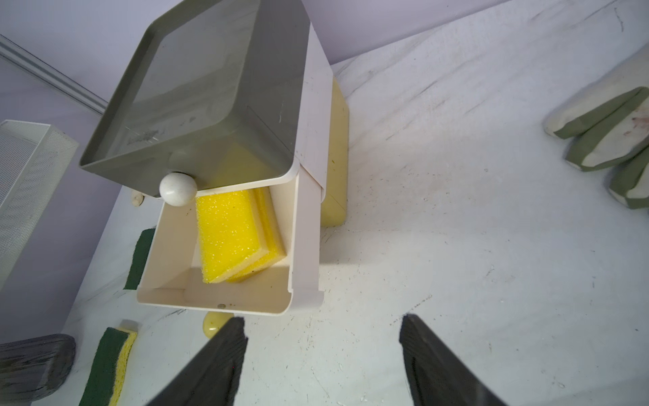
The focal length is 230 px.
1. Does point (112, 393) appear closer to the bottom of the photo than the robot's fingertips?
yes
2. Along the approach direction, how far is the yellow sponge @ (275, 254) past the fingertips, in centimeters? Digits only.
12.4
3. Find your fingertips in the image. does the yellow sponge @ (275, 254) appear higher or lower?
higher
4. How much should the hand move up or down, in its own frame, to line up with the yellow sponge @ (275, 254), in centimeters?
down: 6.6
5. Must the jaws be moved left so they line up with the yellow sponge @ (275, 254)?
yes
